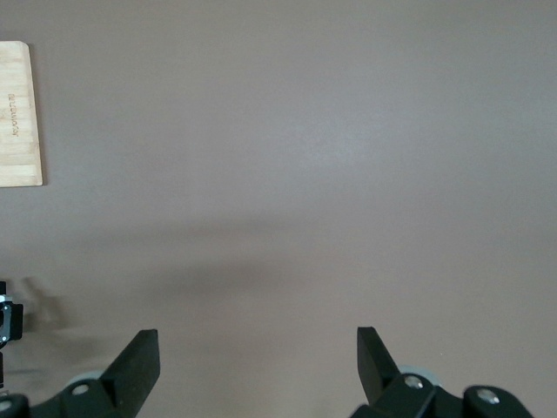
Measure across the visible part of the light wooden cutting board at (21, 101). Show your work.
Real size: about 23.9 cm
Edges: (21, 42), (21, 185)
Apparent size = 185 - 42 = 143 px
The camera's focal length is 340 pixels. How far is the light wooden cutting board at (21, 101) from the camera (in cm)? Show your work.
Depth = focal length * real size / apparent size = 340 * 23.9 / 143 = 56.8 cm
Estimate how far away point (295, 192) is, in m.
0.59
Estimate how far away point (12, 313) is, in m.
0.56
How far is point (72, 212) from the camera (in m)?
0.59
